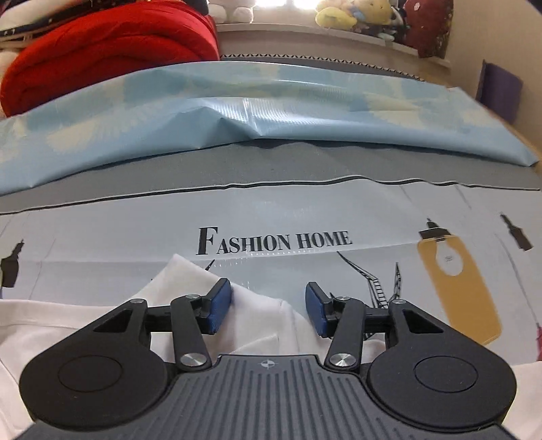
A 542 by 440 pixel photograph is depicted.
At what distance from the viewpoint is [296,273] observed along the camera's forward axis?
0.621 feet

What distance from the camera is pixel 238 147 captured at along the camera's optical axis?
315mm

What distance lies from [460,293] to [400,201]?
0.119 meters

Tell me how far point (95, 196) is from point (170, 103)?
20.0 cm

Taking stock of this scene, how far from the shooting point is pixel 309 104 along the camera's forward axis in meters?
0.396

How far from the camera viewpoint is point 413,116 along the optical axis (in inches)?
16.11

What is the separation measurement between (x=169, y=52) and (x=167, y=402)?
523 mm

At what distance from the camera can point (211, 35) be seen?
460 millimetres

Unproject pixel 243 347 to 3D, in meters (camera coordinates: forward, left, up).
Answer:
(0.125, 0.013, -0.065)

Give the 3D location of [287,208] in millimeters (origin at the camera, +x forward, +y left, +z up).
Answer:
(238, -18, 17)

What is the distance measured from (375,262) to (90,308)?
234mm

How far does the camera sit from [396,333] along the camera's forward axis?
6.6cm

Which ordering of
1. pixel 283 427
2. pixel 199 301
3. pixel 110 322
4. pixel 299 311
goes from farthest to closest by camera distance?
pixel 299 311, pixel 199 301, pixel 110 322, pixel 283 427

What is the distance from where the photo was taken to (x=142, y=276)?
183 mm

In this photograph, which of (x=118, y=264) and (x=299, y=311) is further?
(x=118, y=264)

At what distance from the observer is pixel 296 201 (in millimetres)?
245

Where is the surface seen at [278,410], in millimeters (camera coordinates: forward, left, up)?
(42, -2, -37)

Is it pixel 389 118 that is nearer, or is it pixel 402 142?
pixel 402 142

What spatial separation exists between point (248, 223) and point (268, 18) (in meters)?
1.048

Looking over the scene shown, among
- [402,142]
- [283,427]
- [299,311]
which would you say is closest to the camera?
[283,427]

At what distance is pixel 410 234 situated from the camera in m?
0.216

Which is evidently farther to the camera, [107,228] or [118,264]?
[107,228]

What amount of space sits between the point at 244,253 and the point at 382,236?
12.4cm
